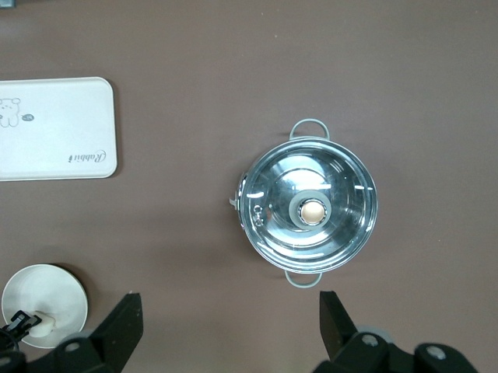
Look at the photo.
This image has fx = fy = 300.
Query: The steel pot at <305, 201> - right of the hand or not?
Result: Yes
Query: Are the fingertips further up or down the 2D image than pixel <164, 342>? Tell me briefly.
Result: The fingertips are further up in the 2D image.
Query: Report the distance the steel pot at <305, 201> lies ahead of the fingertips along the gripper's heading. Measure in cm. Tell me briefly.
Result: Looks like 31.8 cm.
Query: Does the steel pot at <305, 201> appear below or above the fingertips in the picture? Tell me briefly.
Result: In the picture, the steel pot at <305, 201> is above the fingertips.
